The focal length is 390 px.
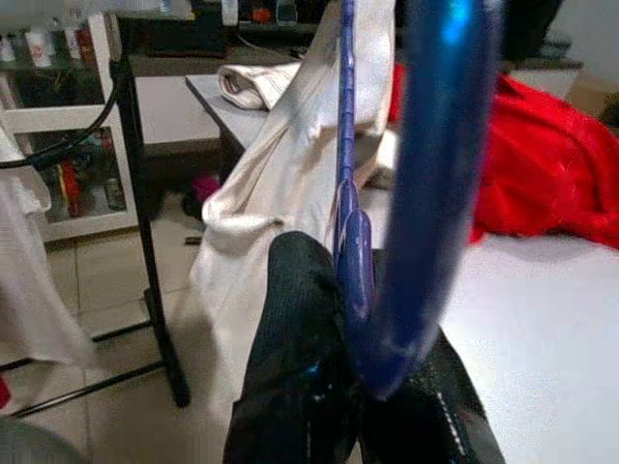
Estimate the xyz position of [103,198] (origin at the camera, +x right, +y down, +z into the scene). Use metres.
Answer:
(-0.671, -0.100, 1.284)

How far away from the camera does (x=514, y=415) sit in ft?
0.80

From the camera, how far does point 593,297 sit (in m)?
0.35

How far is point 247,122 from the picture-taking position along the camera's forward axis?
21.25 inches

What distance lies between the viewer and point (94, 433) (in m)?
0.83

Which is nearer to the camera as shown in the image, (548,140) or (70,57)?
(548,140)

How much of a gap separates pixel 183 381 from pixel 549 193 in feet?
2.70

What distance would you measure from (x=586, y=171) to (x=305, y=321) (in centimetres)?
40.8

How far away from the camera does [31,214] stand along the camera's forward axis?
59.4cm

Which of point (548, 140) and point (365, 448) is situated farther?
point (548, 140)

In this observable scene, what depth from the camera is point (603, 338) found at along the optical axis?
307 millimetres

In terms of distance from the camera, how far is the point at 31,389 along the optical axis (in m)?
0.88

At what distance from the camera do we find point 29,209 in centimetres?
57.9

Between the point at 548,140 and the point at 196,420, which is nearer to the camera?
the point at 548,140

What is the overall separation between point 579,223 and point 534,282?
0.275 ft

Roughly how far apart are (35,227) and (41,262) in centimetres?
5.9

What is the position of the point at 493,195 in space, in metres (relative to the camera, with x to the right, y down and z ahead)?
(0.178, -0.032, 0.377)

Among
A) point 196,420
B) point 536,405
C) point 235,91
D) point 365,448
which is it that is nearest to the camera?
point 365,448

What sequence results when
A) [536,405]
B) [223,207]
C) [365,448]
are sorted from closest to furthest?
[365,448]
[536,405]
[223,207]

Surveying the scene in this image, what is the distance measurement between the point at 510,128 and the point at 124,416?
917mm

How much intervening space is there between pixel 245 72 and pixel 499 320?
466 mm

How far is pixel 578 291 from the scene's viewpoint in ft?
1.15

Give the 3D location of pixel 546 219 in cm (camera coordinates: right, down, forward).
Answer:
(22.3, -0.9, 36.7)
